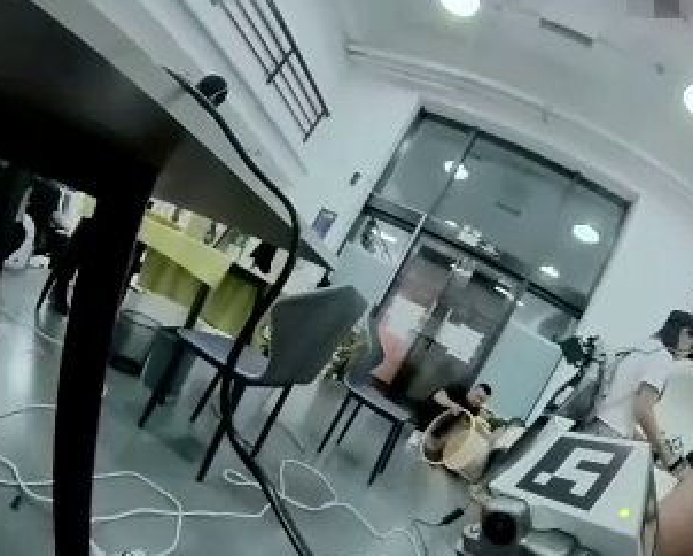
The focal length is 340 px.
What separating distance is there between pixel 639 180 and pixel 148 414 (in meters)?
6.094

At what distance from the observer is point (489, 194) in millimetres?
5013

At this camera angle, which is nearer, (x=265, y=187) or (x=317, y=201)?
(x=265, y=187)

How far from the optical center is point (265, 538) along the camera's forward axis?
814mm

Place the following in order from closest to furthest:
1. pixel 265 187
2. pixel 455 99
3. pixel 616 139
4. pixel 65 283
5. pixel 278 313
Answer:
pixel 265 187 → pixel 278 313 → pixel 65 283 → pixel 616 139 → pixel 455 99

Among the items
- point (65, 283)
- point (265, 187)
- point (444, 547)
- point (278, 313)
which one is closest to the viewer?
point (265, 187)

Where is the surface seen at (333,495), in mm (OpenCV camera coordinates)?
(-62, 946, 1326)

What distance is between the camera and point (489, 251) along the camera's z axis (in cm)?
472.2

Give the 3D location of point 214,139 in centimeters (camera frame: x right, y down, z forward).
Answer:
(-7.7, -8.5, 20.8)

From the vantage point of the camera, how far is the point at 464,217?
4988 millimetres

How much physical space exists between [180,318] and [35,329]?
997 millimetres

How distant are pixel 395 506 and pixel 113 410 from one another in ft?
4.589

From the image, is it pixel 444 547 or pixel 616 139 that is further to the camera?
pixel 616 139

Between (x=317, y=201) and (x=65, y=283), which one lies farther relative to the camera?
(x=317, y=201)

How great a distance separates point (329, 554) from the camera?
2.862ft

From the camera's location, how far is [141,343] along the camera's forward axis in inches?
61.06

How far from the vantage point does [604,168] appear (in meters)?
4.385

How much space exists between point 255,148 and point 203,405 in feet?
13.609

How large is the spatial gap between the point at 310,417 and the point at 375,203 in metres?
3.718

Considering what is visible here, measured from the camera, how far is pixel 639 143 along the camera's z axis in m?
4.120

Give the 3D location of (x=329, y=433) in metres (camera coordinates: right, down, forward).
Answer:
(-0.105, 0.886, 1.870)

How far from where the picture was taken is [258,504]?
0.985 meters

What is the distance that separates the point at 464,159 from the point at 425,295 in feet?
7.154
